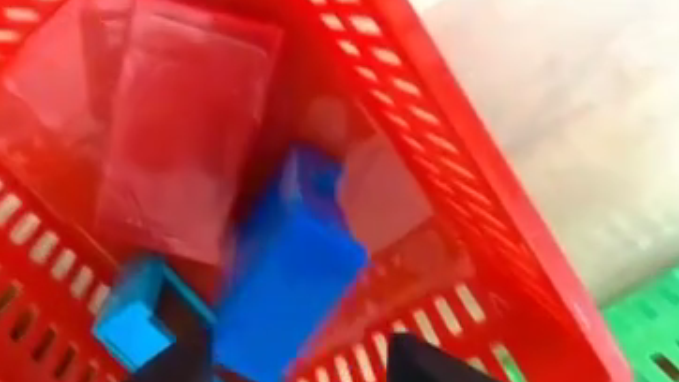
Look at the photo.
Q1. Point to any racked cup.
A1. Not in frame

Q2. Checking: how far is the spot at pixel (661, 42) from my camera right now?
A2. 17.4 cm

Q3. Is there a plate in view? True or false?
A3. False

